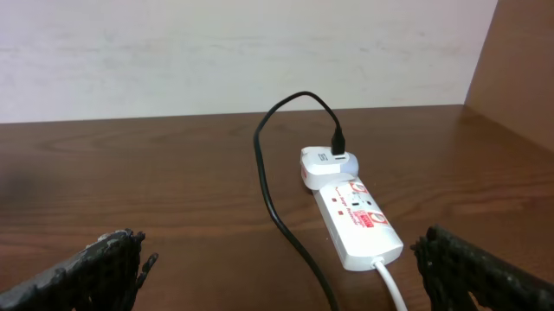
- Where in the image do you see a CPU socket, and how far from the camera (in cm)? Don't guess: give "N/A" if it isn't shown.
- N/A
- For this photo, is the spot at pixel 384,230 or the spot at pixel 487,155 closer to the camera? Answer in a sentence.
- Looking at the spot at pixel 384,230 and the spot at pixel 487,155, the camera sits closer to the spot at pixel 384,230.
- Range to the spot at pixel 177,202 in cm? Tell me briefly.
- The depth of the spot at pixel 177,202 is 35.9 cm.
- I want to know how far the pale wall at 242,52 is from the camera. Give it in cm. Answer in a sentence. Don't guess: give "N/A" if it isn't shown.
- From the viewpoint of this photo, the pale wall at 242,52 is 54.5 cm away.
